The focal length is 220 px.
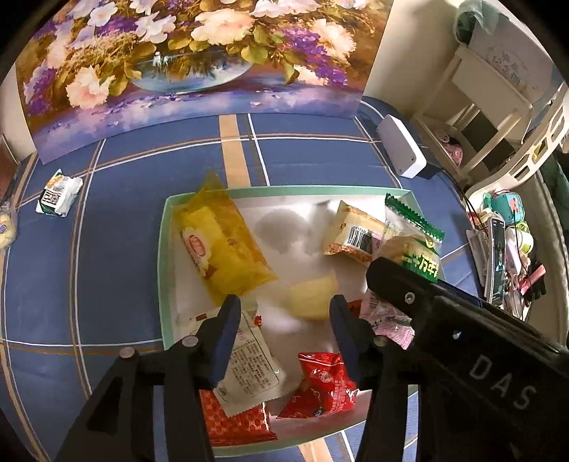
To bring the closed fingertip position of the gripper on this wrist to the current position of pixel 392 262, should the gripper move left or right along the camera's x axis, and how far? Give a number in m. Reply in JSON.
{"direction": "right", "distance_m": 0.056}

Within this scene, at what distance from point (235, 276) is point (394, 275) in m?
0.104

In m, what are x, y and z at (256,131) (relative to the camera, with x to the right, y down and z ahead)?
(-0.037, -0.158, 0.277)

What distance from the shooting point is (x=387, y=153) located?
323mm

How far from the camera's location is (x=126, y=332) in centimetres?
15.2

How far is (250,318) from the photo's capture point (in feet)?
0.512

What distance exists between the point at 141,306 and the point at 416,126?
2.223 ft

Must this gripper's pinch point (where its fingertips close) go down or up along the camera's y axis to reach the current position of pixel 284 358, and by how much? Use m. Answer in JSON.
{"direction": "down", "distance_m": 0.066}

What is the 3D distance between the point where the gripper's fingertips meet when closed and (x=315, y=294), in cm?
7.1

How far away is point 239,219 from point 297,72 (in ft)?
0.827

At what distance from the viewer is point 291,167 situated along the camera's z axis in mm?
261

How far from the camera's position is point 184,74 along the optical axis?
0.674ft

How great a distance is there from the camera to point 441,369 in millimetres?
54

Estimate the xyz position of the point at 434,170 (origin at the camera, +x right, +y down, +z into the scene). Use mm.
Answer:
(267, -130, 304)

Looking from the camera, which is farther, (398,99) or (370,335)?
(398,99)

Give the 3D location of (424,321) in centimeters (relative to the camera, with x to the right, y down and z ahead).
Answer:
(5.3, 2.9, 6.6)

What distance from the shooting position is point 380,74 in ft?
1.152

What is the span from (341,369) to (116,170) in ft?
1.083

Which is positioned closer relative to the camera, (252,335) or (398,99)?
(252,335)

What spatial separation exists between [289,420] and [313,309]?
110 millimetres

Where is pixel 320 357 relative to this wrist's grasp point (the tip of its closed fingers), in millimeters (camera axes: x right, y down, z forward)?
(27, 46, 8)

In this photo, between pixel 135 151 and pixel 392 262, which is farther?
pixel 135 151

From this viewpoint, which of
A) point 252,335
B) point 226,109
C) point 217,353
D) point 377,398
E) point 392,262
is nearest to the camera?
point 377,398

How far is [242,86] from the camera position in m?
0.250

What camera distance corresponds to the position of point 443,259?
26.1 cm

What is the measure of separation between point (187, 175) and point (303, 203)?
139mm

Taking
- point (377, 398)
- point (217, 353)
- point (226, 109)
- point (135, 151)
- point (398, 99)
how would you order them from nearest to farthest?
point (377, 398), point (217, 353), point (135, 151), point (226, 109), point (398, 99)
